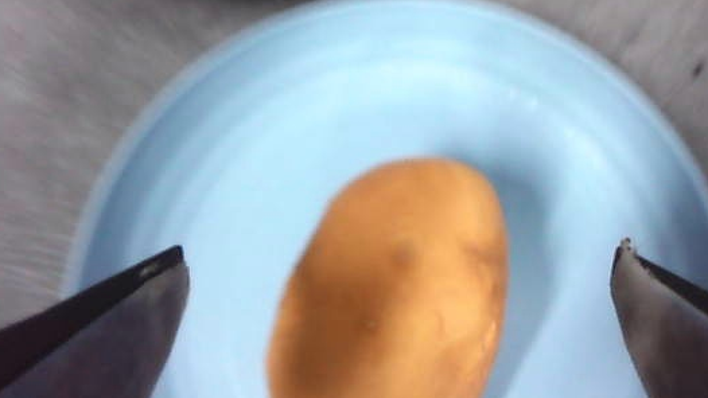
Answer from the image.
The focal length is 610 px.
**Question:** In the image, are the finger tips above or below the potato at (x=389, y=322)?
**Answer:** In the image, the finger tips are above the potato at (x=389, y=322).

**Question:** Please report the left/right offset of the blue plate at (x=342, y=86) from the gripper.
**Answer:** Approximately 21 mm to the left.

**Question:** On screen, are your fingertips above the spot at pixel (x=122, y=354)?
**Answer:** Yes.

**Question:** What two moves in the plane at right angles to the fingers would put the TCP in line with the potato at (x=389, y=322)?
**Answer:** Jog 3 mm to the left and 19 mm down.

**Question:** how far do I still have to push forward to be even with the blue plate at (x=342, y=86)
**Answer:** Around 94 mm to go.

